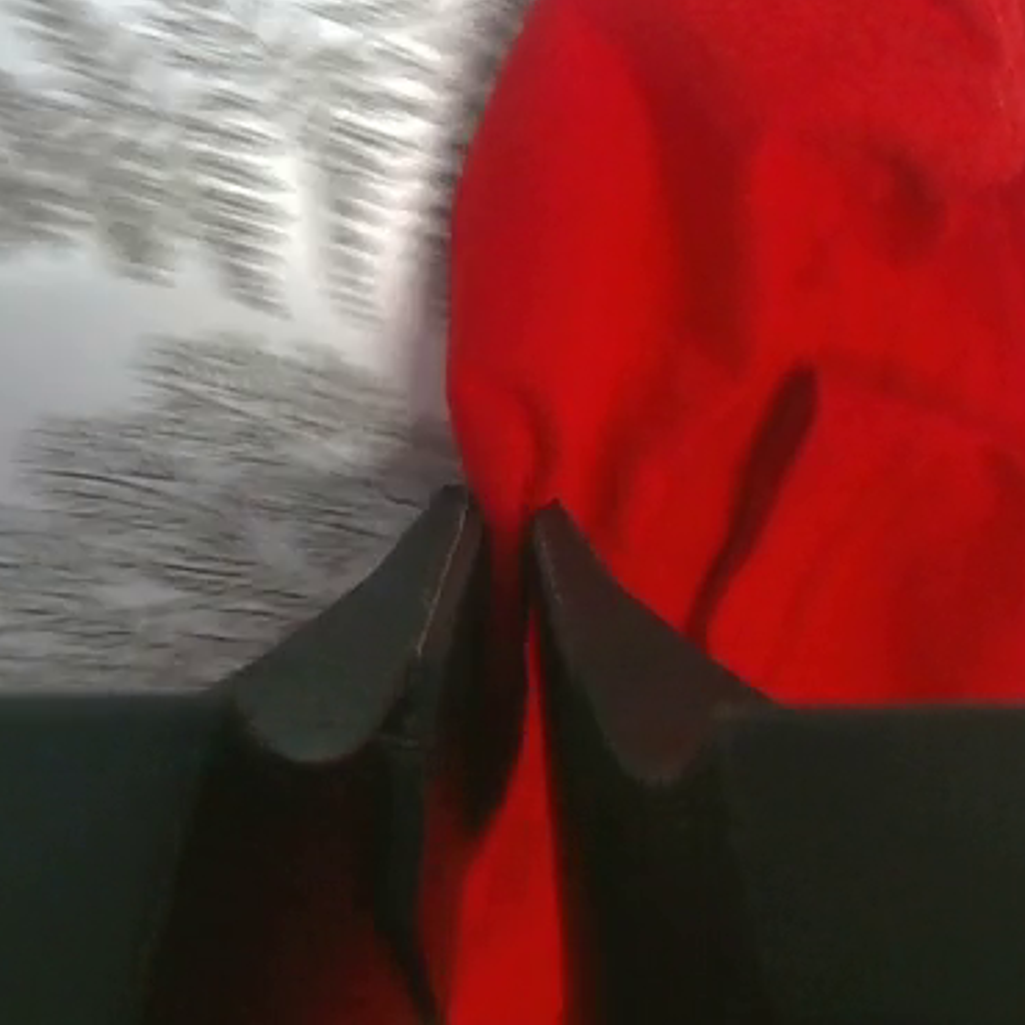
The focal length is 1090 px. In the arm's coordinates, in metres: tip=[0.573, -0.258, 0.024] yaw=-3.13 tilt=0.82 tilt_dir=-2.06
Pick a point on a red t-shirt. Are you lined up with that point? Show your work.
Red t-shirt: pixel (893, 211)
Going straight down, the gripper lands at: (497, 518)
Error right in the image ~ 0.058 m
Error up in the image ~ 0.041 m
Image right, in the arm's axes = (cos(yaw), sin(yaw)) = (cos(-3.13), sin(-3.13)) = (-1.000, -0.012)
Image up, in the arm's axes = (-sin(yaw), cos(yaw)) = (0.012, -1.000)
Move = error right * image right + error up * image up = 0.058 * (-1.000, -0.012) + 0.041 * (0.012, -1.000) = (-0.058, -0.042) m
New position = tip + move = (0.573, -0.258) + (-0.058, -0.042) = (0.515, -0.300) m
Length of the move = sqrt((-0.058)**2 + (-0.042)**2) = 0.072 m
Lined up (within 0.02 m)? 0.072 >= 0.02, so no
